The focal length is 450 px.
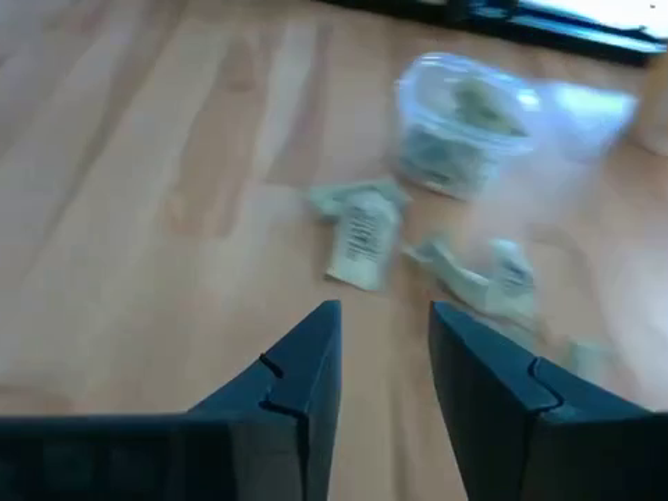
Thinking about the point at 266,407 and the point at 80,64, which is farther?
the point at 80,64

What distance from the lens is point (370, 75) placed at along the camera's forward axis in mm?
385

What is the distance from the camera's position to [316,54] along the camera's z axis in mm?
392

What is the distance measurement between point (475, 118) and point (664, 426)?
0.253 metres

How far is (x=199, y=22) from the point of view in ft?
1.298

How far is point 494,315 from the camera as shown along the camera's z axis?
0.766 feet

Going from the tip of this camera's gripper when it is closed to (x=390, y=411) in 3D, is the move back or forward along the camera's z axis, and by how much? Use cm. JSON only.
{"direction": "forward", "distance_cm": 9.2}

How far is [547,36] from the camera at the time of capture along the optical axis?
0.484m

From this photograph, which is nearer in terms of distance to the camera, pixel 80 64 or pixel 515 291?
pixel 515 291

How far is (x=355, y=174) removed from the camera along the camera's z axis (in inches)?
11.79

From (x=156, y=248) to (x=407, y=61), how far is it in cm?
29.3

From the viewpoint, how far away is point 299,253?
0.818 ft

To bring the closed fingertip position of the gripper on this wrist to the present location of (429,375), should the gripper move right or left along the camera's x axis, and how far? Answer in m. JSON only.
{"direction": "right", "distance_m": 0.031}

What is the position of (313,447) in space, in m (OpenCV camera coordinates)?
(-0.003, 0.028, 0.064)

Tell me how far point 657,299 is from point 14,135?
40.0 centimetres

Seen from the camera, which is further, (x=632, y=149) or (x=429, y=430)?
(x=632, y=149)

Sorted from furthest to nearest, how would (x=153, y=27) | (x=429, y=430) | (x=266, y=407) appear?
(x=153, y=27), (x=429, y=430), (x=266, y=407)

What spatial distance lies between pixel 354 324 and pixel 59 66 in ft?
0.917

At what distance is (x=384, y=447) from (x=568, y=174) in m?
0.260

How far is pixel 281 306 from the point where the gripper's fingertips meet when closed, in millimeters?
125

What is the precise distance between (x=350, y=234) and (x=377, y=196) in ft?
0.120

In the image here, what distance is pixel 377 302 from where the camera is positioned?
0.778 ft

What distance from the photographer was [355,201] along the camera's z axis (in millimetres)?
269

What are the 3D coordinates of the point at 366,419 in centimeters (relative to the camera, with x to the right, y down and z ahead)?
(1.4, 7.3, 19.7)

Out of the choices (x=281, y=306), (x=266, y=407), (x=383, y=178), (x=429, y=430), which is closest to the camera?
(x=266, y=407)

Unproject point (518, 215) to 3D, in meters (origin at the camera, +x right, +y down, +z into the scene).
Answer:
(0.124, -0.024, 0.300)

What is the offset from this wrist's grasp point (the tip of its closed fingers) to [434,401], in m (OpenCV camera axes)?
(0.032, 0.051, 0.098)
